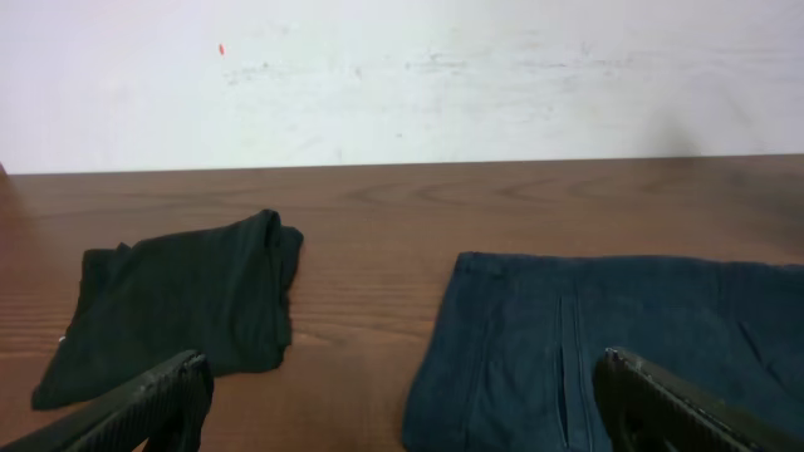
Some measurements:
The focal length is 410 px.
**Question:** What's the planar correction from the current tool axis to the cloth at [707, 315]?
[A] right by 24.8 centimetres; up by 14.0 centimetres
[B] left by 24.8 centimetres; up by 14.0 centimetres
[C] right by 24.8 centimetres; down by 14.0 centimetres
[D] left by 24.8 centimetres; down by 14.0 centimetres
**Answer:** C

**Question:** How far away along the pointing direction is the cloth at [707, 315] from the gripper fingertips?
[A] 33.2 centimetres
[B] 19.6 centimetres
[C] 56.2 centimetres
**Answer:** B

